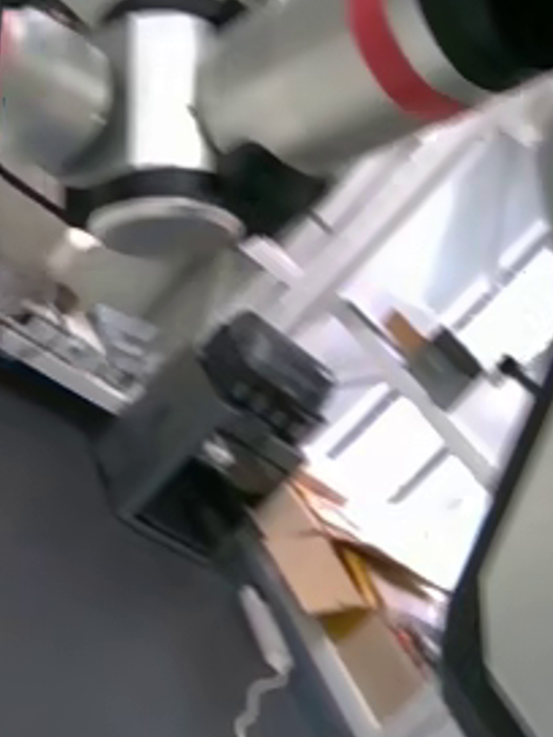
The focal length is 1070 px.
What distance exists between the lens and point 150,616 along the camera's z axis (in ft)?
9.388

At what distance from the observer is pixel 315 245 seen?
3409 mm

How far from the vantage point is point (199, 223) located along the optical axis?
1.751 ft

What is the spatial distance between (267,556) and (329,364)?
2.196ft

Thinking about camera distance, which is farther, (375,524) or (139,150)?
(375,524)

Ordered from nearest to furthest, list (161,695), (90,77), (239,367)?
(90,77)
(161,695)
(239,367)

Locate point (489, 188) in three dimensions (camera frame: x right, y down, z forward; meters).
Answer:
(0.670, -0.576, 3.465)

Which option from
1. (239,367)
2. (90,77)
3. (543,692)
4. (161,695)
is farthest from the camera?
(239,367)

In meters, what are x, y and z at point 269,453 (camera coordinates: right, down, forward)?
(-0.026, 0.263, 3.306)

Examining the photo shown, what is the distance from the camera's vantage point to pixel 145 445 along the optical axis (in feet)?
11.051

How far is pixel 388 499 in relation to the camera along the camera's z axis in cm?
356.2

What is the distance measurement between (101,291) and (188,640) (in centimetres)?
123.0

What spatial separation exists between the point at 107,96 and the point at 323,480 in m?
3.090

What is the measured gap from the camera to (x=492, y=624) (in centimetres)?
30.1

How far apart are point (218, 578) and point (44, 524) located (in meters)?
0.797

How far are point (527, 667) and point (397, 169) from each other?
3131mm

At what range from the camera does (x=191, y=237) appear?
545mm

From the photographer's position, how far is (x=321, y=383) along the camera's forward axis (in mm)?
3289

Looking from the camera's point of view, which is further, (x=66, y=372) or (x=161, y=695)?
(x=66, y=372)

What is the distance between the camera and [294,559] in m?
3.269

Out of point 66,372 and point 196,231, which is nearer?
point 196,231

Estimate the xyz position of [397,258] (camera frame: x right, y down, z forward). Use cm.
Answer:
(38.1, -35.5, 348.5)

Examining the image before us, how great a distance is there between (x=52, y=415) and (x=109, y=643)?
43.14 inches
